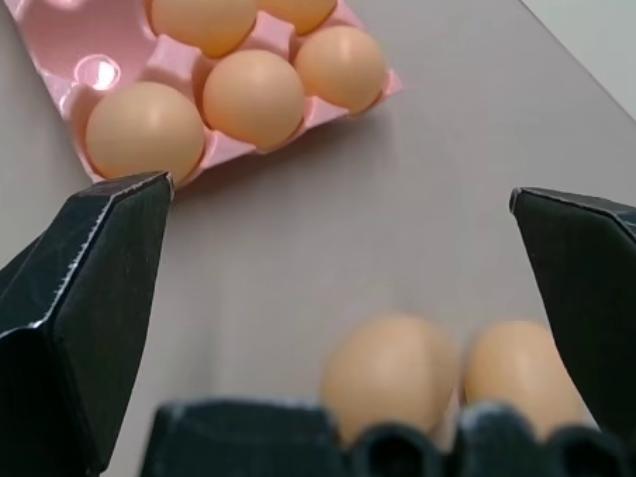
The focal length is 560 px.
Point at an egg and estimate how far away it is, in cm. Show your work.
Position in the image: (253, 103)
Edges: (207, 78), (303, 114)
Size in pixels = √((303 - 207)² + (114 - 78)²) = 103 px
Real size ≈ 3.9 cm
Depth = focal length · real size / size in pixels = 560 · 3.9 / 103 = 21.2 cm
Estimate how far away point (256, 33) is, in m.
0.233
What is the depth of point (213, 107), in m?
0.210
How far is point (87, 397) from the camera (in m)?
0.062
